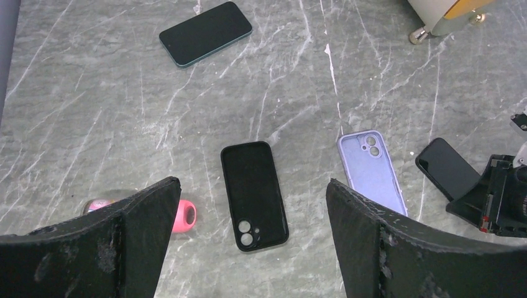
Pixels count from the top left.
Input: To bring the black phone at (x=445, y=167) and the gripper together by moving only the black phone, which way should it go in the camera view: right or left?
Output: left
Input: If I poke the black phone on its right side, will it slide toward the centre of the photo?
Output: yes
